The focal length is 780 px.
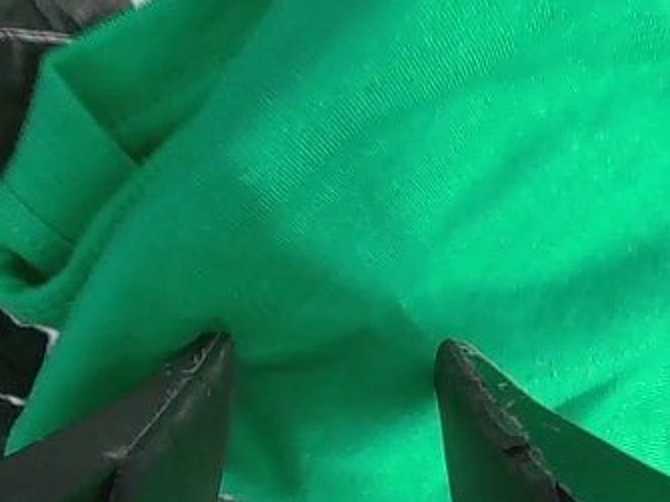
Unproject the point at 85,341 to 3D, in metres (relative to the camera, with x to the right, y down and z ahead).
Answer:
(-0.043, 0.015, 0.133)

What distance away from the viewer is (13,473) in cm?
8.2

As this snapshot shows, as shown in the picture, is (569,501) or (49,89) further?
(49,89)

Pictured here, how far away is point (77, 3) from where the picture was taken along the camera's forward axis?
13.8 cm

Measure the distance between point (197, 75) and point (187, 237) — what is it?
0.03 metres

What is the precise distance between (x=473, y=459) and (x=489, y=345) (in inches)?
1.87

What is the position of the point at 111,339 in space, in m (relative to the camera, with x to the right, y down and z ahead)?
(-0.039, 0.015, 0.134)

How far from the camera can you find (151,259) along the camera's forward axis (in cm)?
13.2

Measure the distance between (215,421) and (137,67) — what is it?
0.210ft

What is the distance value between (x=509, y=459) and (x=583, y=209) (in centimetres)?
8.4

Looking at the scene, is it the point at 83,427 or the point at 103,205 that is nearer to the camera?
the point at 83,427

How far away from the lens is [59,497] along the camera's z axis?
0.236 feet

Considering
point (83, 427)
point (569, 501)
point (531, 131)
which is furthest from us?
point (531, 131)

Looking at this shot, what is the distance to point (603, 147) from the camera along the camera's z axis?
6.34 inches

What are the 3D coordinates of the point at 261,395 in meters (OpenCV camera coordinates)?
(-0.014, 0.028, 0.152)

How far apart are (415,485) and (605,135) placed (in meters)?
0.08

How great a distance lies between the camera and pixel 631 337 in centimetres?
17.0

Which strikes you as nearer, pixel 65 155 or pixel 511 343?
pixel 65 155

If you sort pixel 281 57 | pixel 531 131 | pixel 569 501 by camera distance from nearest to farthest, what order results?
1. pixel 569 501
2. pixel 281 57
3. pixel 531 131

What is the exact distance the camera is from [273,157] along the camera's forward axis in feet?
0.43

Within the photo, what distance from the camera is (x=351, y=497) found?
0.16 meters

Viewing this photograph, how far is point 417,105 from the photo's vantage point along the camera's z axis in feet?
0.45

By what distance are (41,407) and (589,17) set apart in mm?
122
